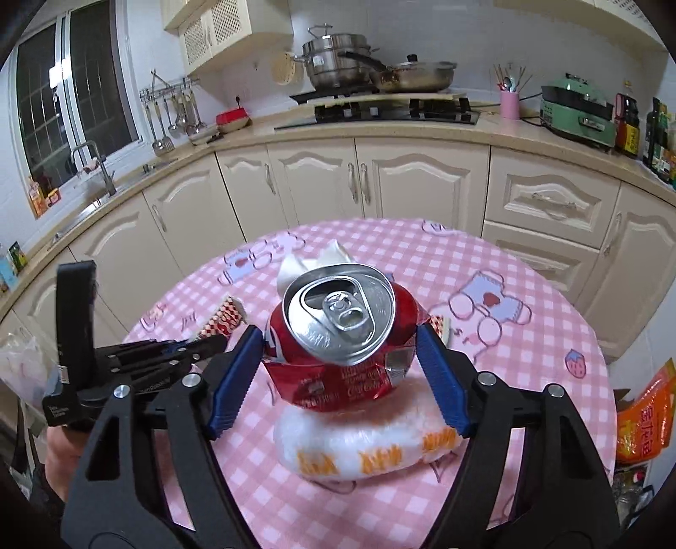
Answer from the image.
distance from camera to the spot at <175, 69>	114.8 cm
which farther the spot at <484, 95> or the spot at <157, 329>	the spot at <484, 95>
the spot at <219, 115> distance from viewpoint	147.9 cm
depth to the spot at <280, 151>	92.5 cm
